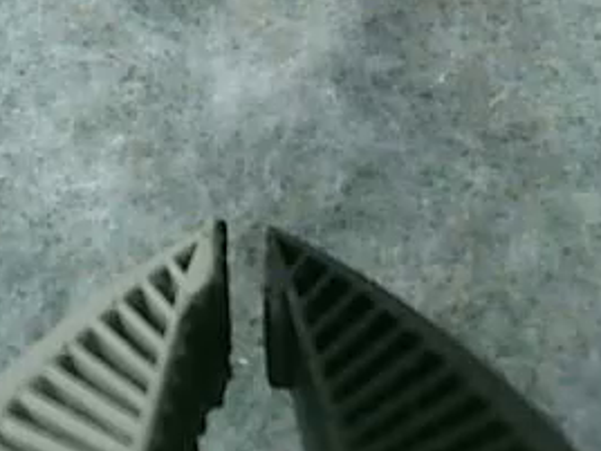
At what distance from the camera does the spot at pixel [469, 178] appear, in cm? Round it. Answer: 14
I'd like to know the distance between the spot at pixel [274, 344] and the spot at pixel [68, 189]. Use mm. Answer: 43
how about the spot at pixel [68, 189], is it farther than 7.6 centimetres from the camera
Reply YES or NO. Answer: YES
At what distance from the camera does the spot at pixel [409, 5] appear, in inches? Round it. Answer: 6
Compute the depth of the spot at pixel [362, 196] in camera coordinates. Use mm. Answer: 142
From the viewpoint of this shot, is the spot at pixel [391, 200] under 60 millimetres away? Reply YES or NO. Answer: NO
